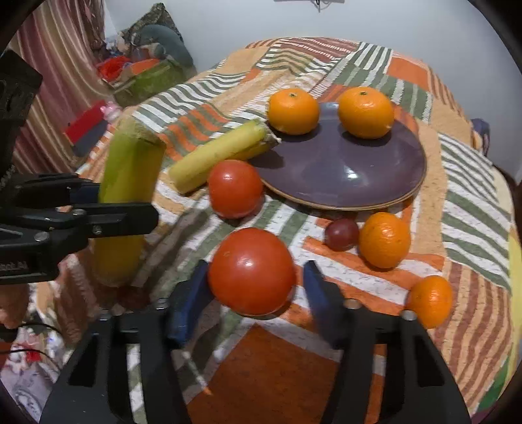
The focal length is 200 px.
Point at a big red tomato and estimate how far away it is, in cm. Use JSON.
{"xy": [251, 270], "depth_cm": 9.2}
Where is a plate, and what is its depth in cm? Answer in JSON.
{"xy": [325, 168], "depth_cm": 17.9}
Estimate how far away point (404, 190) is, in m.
0.128
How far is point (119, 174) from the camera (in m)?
0.088
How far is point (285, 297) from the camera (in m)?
0.097
